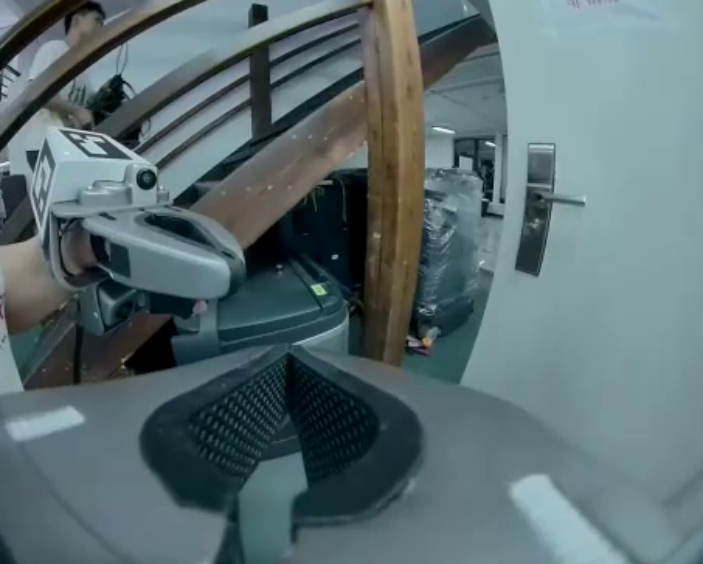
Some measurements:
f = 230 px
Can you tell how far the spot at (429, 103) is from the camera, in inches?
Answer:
115.7 inches
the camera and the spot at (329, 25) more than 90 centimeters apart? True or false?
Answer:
True
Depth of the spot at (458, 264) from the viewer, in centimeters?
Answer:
148.3 centimeters
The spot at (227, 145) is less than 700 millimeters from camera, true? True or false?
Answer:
False
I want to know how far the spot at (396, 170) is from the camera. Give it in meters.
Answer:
0.752 meters
